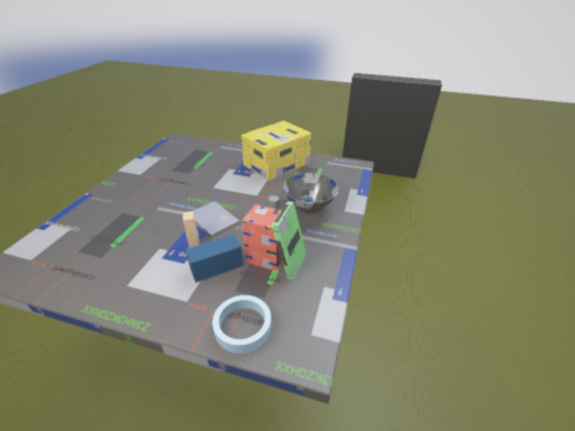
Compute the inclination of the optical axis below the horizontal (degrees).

38 deg

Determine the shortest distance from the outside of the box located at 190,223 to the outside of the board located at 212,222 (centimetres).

2.3 cm

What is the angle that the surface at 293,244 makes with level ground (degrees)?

76 deg

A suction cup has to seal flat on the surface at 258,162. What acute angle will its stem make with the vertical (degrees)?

90 deg

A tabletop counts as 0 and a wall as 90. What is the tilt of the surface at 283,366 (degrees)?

0 deg

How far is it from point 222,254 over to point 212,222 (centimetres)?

15.4 cm

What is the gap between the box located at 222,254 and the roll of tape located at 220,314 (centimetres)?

8.3 cm

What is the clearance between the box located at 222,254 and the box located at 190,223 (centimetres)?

5.2 cm

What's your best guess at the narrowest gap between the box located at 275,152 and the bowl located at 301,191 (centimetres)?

10.0 cm

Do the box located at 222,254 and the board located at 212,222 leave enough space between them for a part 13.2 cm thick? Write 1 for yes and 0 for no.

0

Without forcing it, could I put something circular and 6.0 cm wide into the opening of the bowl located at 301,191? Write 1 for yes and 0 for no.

1

